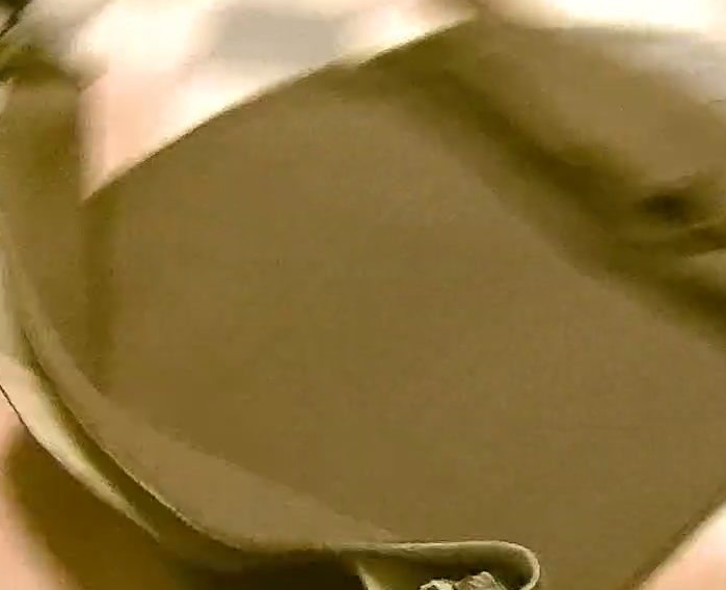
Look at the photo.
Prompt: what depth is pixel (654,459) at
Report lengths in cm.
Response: approximately 24.2 cm

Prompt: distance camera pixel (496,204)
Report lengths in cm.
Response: approximately 34.8 cm

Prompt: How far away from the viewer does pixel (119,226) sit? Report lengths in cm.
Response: approximately 39.9 cm

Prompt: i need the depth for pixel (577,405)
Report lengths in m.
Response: approximately 0.265 m

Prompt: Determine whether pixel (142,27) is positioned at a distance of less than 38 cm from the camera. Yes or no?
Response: no

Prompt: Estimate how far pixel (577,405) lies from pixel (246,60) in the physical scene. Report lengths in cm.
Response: approximately 38.0 cm

